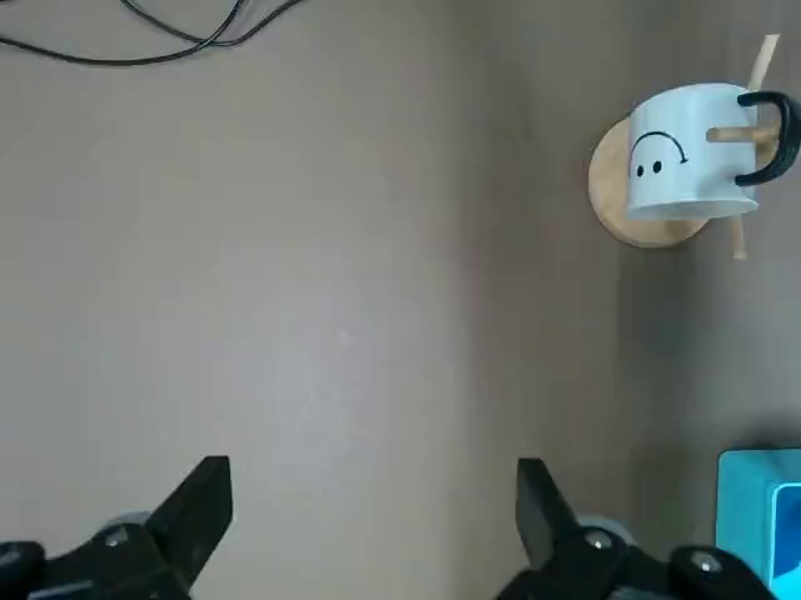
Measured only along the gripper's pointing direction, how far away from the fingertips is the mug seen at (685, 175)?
About 8.7 inches
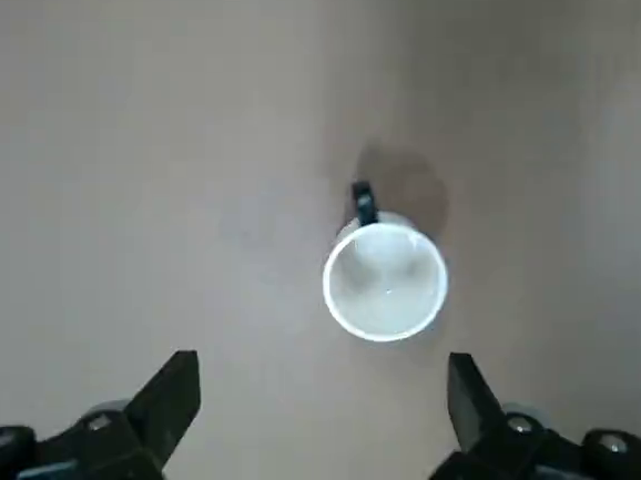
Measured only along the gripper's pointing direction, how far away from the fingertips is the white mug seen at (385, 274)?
About 10.3 inches
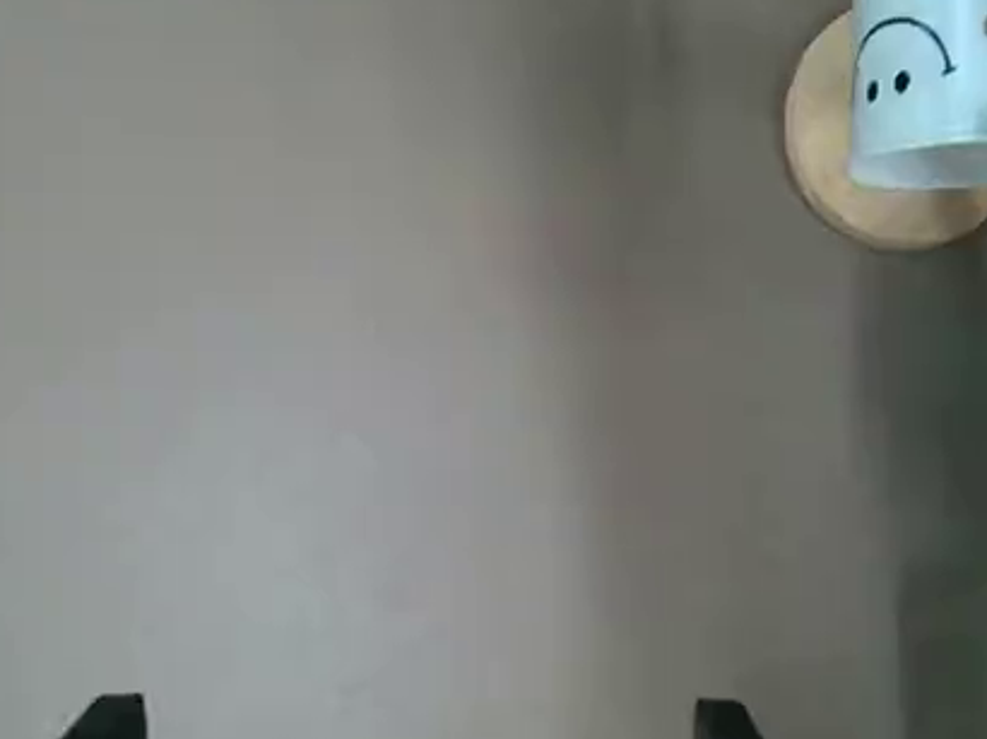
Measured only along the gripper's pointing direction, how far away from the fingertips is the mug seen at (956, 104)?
About 9.5 inches
